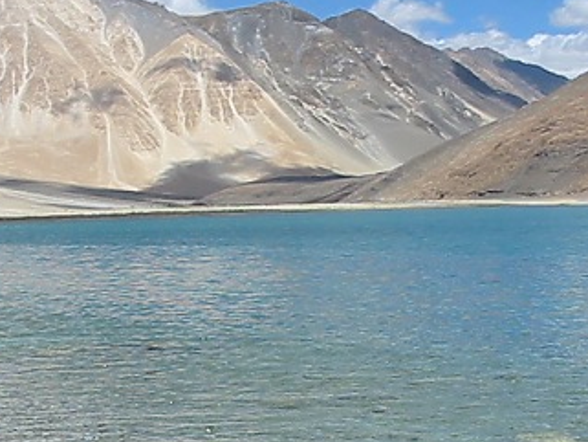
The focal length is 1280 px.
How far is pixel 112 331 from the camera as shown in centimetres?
2941

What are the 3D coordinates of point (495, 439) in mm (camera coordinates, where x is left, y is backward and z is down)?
(-2533, -15987, 2740)

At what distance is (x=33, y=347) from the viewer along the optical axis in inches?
1052

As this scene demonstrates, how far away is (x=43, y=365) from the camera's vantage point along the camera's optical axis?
23.7m

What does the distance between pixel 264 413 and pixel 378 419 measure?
5.38 ft

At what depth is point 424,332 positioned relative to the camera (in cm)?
2785

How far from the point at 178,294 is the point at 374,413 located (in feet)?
74.6

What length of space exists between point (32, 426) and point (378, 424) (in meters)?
4.72

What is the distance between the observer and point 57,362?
2421cm

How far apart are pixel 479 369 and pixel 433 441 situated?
6481 millimetres

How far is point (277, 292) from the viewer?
39804 millimetres

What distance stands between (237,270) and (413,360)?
28.9m

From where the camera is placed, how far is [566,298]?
1403 inches

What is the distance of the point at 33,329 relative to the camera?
30.5 metres

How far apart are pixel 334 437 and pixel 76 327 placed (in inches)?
613

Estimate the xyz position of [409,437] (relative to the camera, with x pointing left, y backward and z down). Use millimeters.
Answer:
(-1467, -16135, 2745)

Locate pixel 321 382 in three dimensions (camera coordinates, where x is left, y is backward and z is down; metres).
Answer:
(-0.45, -20.88, 2.64)

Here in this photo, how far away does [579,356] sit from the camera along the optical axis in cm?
2343
